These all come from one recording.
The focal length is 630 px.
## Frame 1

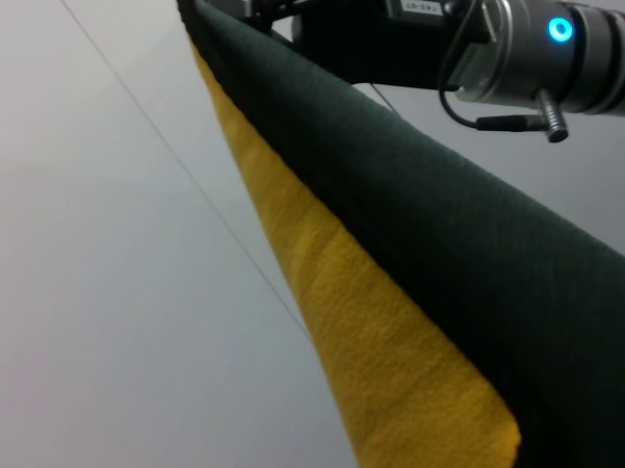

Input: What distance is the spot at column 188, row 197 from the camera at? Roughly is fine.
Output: around 724mm
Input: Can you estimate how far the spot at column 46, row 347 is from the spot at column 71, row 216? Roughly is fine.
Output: around 148mm
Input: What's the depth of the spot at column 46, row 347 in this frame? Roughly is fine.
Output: around 556mm
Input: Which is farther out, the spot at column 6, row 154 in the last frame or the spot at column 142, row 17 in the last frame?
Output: the spot at column 142, row 17 in the last frame
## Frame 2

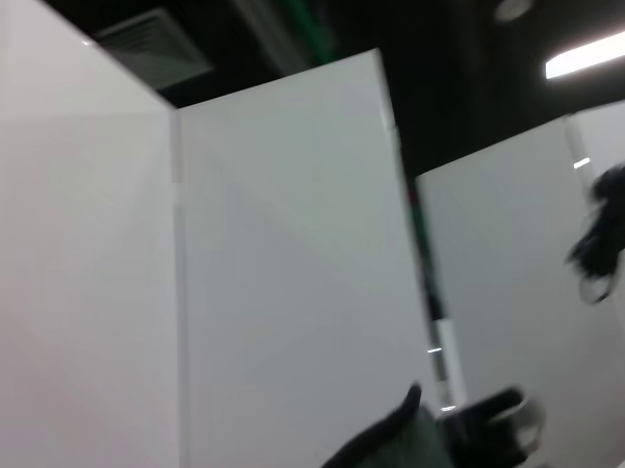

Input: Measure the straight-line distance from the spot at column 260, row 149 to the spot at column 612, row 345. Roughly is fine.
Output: around 864mm
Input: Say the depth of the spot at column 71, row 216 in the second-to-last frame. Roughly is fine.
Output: around 645mm
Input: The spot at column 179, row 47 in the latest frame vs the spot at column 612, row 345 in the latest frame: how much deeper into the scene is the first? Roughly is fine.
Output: around 1604mm
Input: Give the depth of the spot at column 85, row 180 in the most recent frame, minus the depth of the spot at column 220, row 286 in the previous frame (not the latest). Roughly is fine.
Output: 211mm
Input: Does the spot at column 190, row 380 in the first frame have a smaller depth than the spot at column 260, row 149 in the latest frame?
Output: yep
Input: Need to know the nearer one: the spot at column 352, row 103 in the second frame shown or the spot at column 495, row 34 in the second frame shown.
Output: the spot at column 352, row 103 in the second frame shown
